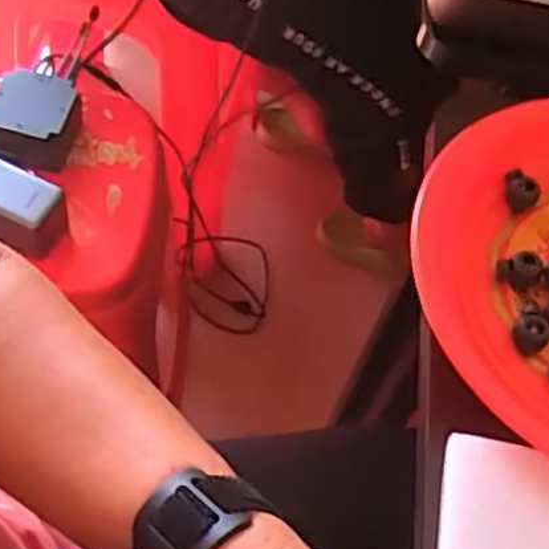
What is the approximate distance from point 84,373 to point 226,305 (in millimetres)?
907

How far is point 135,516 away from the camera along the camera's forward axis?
303 millimetres

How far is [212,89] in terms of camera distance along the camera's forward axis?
3.263ft

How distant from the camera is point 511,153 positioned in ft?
1.524

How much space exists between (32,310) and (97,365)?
0.135ft

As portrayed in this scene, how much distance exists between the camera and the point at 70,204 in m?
0.819

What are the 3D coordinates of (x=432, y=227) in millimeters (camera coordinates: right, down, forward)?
(79, -22, 429)

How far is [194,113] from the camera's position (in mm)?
1029

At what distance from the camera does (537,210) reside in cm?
46.0

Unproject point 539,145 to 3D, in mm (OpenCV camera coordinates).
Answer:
(142, -68, 470)

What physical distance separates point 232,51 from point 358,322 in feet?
1.574

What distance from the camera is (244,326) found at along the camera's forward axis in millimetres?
1257

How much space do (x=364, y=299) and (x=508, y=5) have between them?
2.610ft

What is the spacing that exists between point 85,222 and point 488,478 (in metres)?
0.537

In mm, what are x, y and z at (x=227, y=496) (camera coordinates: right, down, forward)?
(-17, 82, 299)

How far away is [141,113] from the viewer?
0.885m

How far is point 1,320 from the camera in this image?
0.362 meters

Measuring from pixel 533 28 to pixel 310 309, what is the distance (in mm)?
790

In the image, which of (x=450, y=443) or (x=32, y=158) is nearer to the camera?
(x=450, y=443)
